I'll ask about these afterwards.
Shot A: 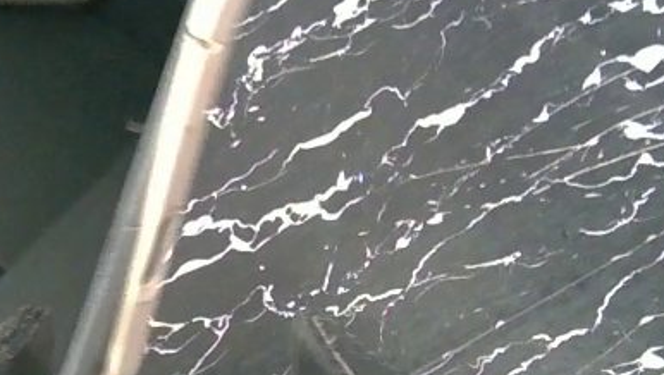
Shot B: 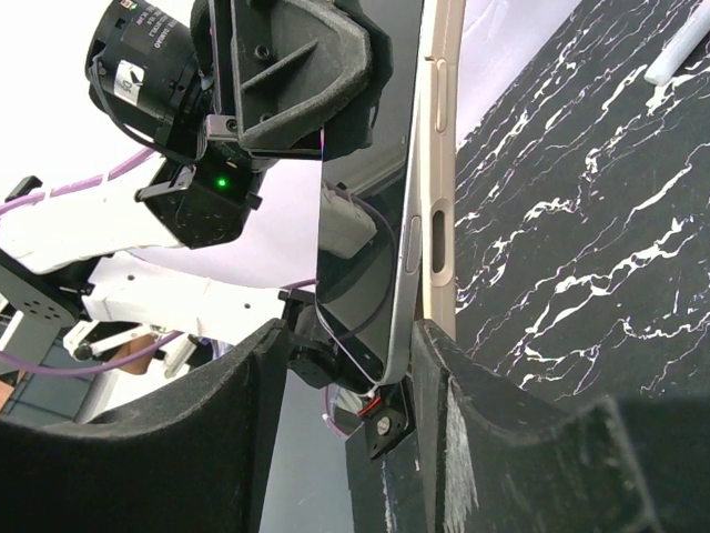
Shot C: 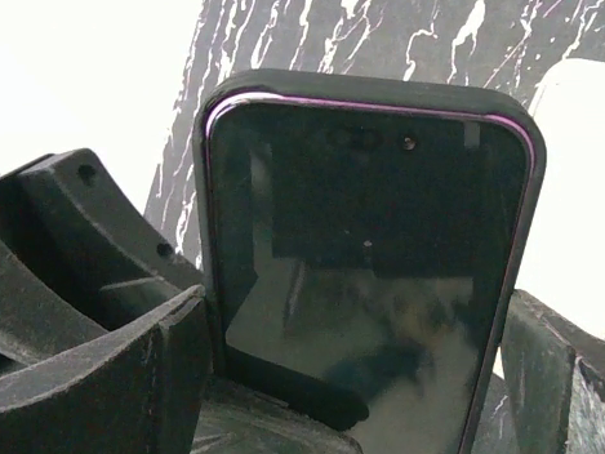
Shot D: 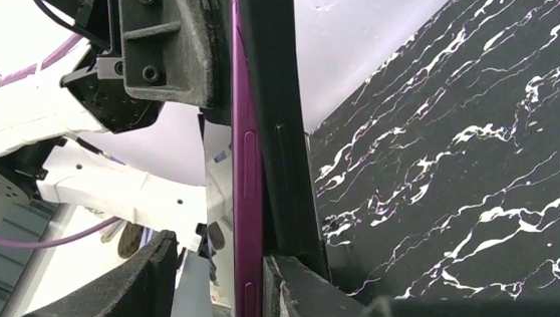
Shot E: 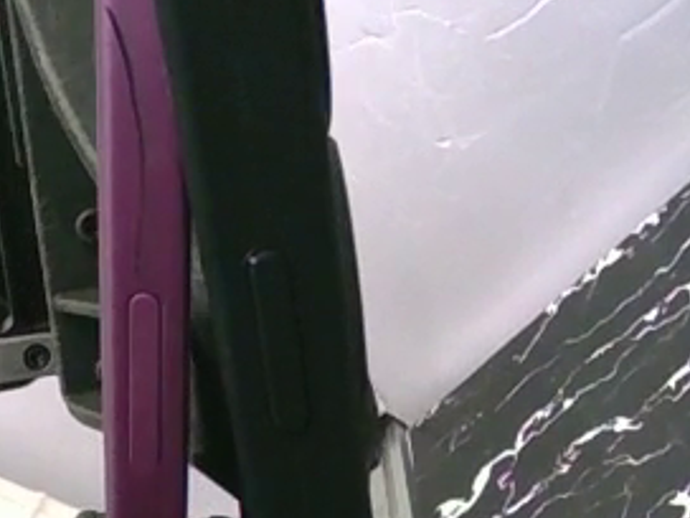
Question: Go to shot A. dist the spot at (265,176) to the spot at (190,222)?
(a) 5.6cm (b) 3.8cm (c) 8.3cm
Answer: (a)

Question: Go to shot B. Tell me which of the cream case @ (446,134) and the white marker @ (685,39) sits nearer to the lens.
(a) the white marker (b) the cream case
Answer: (b)

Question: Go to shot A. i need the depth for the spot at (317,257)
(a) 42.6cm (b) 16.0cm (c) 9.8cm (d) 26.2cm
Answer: (a)

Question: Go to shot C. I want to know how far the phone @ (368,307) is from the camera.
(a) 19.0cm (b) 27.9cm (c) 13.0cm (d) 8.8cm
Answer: (c)

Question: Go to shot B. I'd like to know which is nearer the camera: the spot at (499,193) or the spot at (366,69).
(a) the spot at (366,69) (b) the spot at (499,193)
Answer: (a)

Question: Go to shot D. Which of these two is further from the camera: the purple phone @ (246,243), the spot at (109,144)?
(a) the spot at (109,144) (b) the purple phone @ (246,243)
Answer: (a)

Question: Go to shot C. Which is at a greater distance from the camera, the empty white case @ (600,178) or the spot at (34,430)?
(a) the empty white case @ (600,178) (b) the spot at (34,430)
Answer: (a)

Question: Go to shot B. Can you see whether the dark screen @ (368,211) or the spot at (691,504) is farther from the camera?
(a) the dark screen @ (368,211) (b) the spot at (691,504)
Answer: (a)

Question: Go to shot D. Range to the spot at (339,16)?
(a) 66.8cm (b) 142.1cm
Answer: (a)

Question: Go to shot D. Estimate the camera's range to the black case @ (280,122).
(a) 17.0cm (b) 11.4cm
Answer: (b)

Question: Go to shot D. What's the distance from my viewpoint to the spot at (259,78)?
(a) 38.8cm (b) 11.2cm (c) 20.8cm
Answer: (b)

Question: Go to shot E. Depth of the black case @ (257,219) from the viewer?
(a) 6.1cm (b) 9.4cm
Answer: (b)

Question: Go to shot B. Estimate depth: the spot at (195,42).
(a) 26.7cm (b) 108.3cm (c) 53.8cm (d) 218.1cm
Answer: (a)

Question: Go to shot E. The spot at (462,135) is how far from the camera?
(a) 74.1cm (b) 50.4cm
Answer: (a)

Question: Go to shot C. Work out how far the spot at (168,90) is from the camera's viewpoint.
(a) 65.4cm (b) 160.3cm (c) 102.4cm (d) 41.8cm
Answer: (a)

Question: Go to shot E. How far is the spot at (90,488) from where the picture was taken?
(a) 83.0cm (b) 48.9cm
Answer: (a)

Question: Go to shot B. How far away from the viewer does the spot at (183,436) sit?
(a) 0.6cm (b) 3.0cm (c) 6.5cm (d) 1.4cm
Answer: (c)

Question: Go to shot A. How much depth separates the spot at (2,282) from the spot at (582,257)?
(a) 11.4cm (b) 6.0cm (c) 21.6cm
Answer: (c)

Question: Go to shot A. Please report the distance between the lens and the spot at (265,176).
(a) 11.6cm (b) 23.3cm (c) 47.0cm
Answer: (c)

